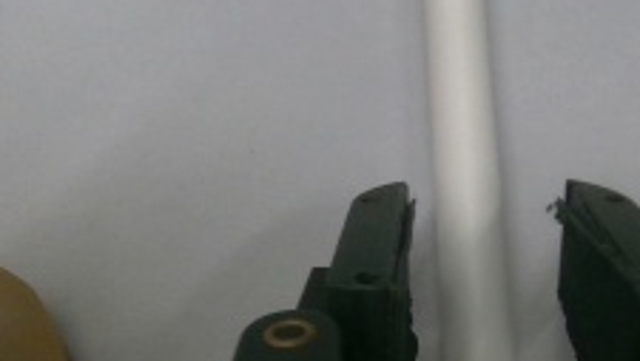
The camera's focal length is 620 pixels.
[request] Work out how far the long white pen @ (462,129) is from the camera's viewpoint. Roughly is fine. Spell it out.
[reply] Twelve centimetres
[request] From pixel (482,61), how far is pixel (317,177)? Roughly is fine. Spell it out.
[reply] Four centimetres
[request] Camera-to-pixel (507,305) range? Roughly is fine. Spell it out.
[reply] Eleven centimetres
[request] Depth check: is pixel (402,348) in front of pixel (558,157) from the camera's point of view?
[reply] Yes
[request] For my depth test, please say which of pixel (317,177) and pixel (21,336) is the farther object.
[reply] Pixel (317,177)
[request] What depth would a depth sensor at the camera report for pixel (482,61)? Roughly is fine. Spell it out.
[reply] Twelve centimetres
[request] Depth of pixel (556,302) from the viewer? Roughly is fine. Spell it out.
[reply] Eleven centimetres
